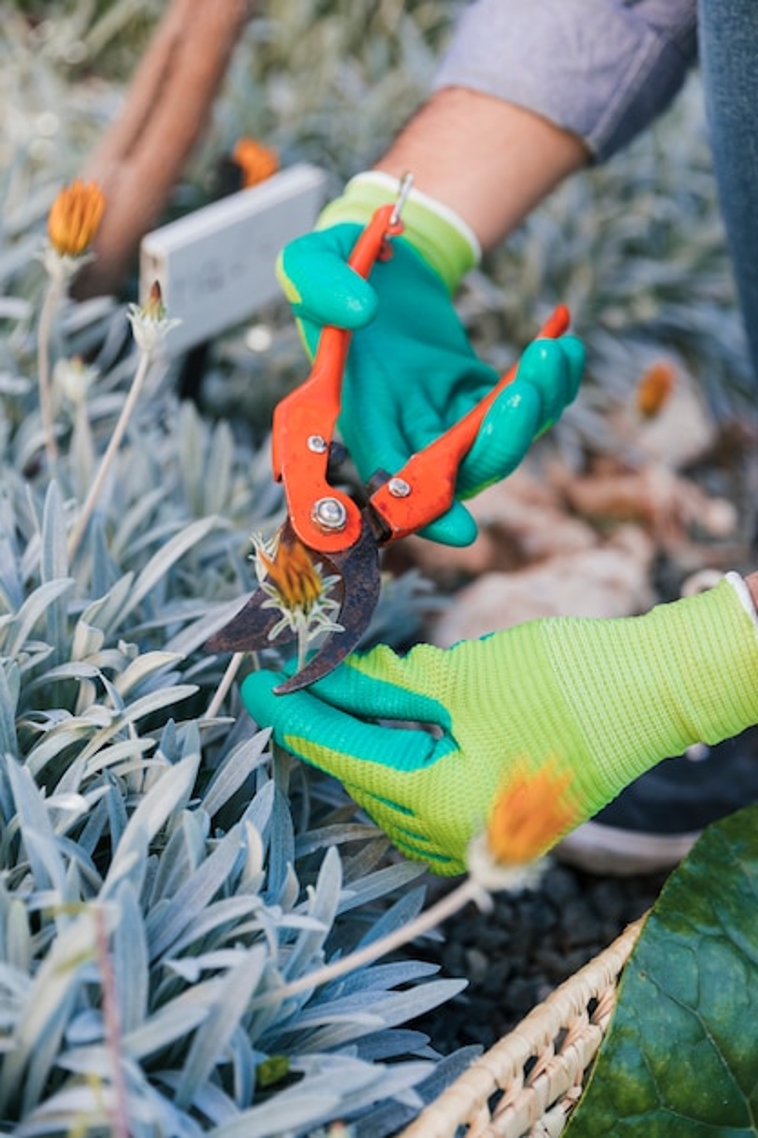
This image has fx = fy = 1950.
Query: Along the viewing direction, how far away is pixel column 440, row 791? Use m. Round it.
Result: I'd say 0.70 m.
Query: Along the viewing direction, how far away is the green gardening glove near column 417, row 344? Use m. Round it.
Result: I'd say 0.85 m.
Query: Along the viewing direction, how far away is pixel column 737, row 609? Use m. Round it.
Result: I'd say 0.71 m.
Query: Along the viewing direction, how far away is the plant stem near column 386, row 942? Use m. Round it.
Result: I'd say 0.61 m.
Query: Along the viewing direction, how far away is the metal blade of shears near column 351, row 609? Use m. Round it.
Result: I'd say 0.72 m.
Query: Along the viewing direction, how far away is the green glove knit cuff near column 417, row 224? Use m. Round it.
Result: I'd say 0.88 m.
